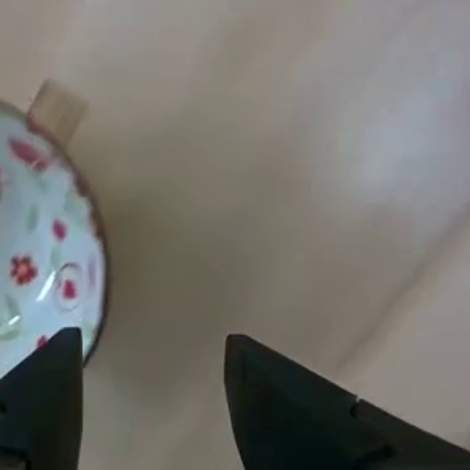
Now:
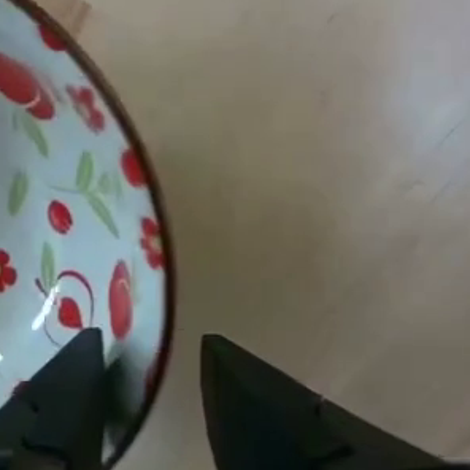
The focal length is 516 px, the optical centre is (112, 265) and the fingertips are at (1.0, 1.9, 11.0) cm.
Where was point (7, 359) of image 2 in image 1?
[33, 324]
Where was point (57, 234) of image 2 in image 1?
[58, 241]
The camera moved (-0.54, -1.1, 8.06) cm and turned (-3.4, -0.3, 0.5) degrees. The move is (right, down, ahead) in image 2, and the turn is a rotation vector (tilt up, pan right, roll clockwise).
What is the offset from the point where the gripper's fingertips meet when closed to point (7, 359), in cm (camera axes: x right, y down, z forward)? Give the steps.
In image 1: (33, 324)
Lens distortion: small
Corrected for the turn = (33, 324) rotated by (3.4, 0.3, -0.5) degrees = (37, 294)
Parallax in y = 294 - 359 = -65 px
Pixels from centre = 294 - 265 = 29 px
Depth = (focal length * move down - pixels from centre * move ahead) / parallax = (516 * (-1.1) - 29 * 8.06) / (-65) = (-567.6 - 233.74) / (-65) = -801.34 / (-65) = 12.3 cm
Right of the camera = (x - centre x) * depth / focal length = (7 - 112) * 12.3 / 516 = -2.5 cm
Down from the camera = (y - centre y) * depth / focal length = (359 - 265) * 12.3 / 516 = 2.2 cm
Offset = (right, down, depth) - fingertips = (-2.5, 2.2, 12.3) - (1.0, 1.9, 11.0) = (-3.5, 0.3, 1.3) cm
Would the fingertips close on that exact spot? maybe
